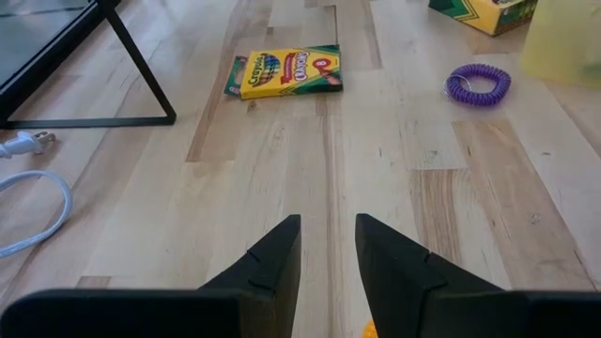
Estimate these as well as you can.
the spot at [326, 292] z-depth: 17.4 centimeters
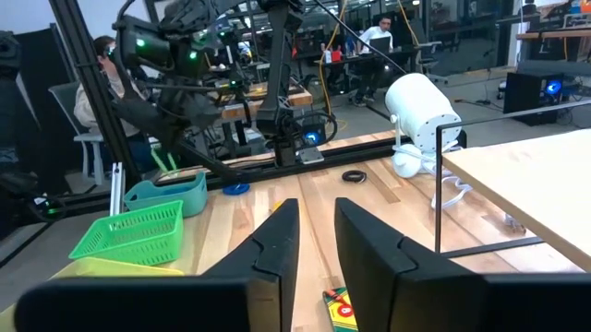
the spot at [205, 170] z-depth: 76.6 centimeters
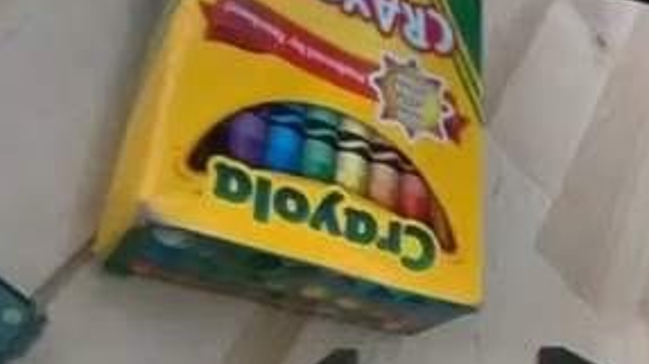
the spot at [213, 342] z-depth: 14.8 centimeters
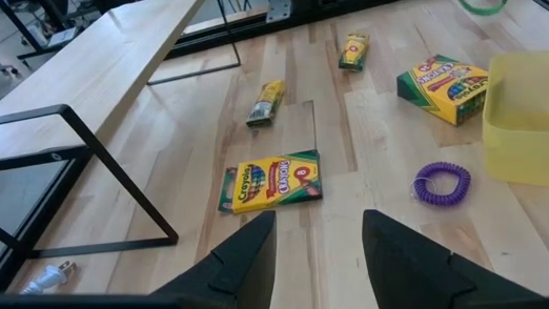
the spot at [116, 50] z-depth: 43.0 centimeters
